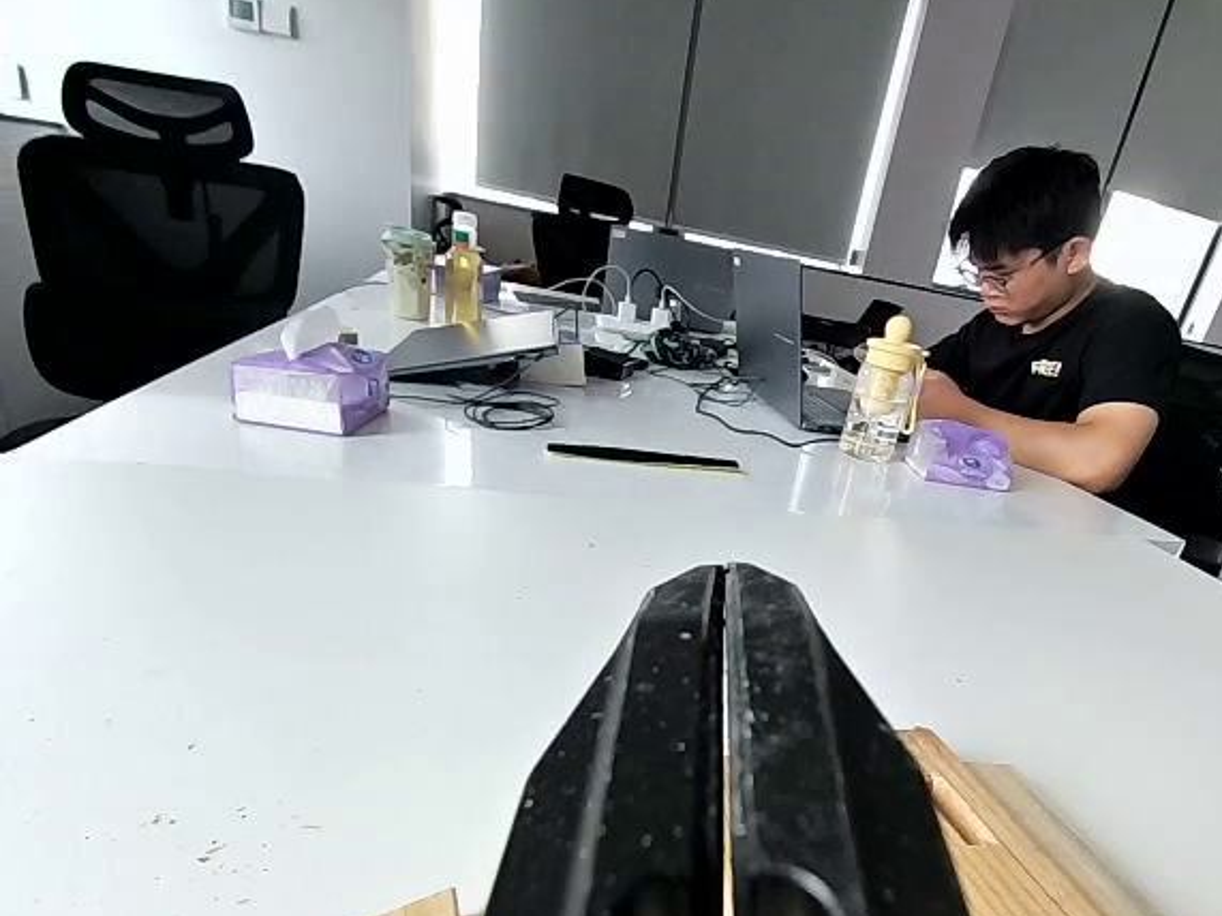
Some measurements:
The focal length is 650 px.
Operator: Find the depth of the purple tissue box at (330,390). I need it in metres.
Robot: 0.604 metres
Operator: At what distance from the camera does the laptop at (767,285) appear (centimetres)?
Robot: 97.6 centimetres
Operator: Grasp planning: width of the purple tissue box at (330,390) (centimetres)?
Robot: 7.1 centimetres
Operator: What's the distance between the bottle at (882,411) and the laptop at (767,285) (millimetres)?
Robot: 283 millimetres
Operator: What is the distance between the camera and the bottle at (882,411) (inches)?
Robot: 33.7 inches
